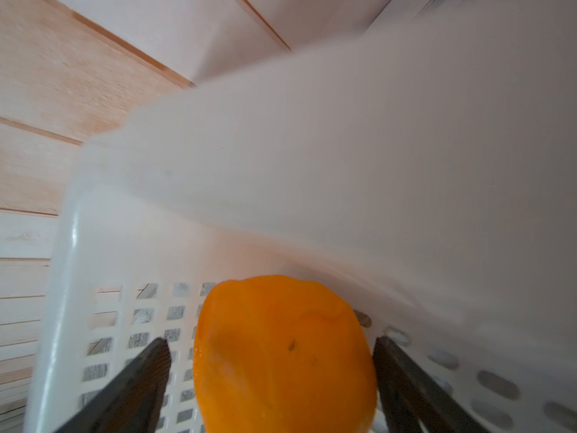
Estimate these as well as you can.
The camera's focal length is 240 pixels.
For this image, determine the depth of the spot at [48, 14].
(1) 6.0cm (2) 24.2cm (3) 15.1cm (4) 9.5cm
(4) 9.5cm
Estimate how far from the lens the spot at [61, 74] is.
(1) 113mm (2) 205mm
(1) 113mm
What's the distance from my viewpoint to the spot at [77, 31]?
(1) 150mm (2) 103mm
(2) 103mm
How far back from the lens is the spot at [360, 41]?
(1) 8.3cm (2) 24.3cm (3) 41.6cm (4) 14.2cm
(4) 14.2cm
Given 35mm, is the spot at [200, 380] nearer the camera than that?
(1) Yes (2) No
(2) No
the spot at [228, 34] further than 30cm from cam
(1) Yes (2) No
(2) No
